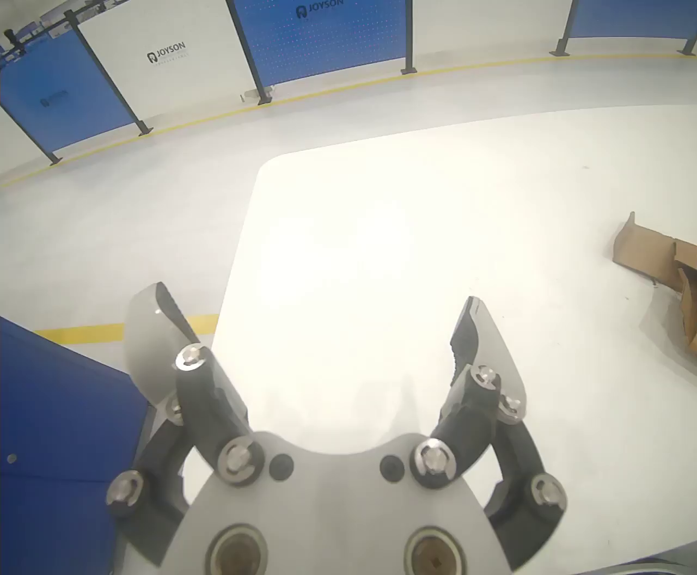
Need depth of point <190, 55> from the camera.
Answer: 8.3 feet
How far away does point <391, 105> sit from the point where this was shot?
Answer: 7.7 feet
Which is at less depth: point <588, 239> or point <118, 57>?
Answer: point <588, 239>
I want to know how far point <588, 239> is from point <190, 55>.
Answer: 12.3 feet
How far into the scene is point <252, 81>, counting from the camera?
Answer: 9.1 feet
